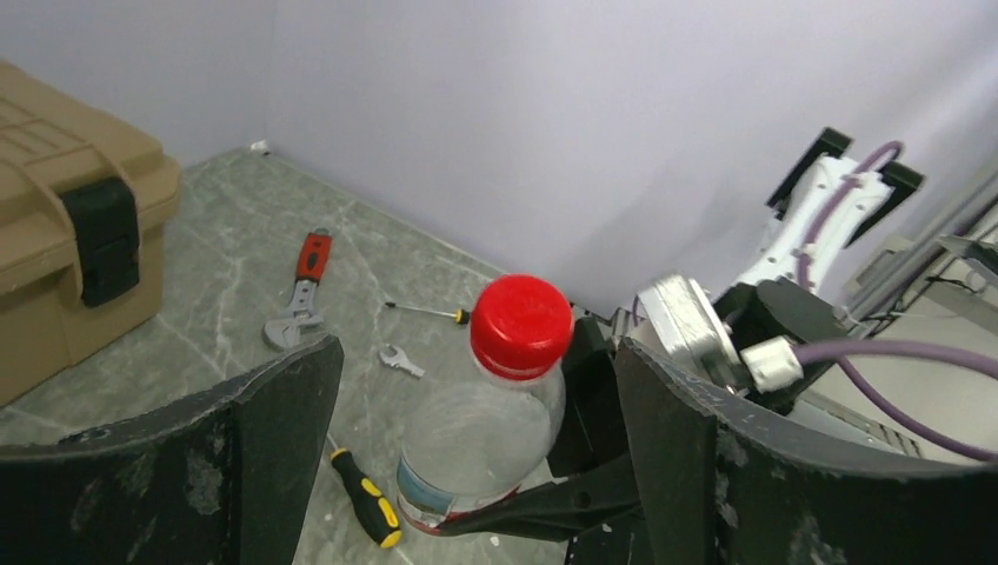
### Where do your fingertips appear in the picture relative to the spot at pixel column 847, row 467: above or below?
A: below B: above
B

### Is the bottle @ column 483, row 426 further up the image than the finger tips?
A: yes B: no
B

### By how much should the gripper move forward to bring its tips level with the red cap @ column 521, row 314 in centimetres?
0.8 cm.

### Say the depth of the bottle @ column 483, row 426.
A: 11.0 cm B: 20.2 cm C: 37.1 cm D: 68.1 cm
B

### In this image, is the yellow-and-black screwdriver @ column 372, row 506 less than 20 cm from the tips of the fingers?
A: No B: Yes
A

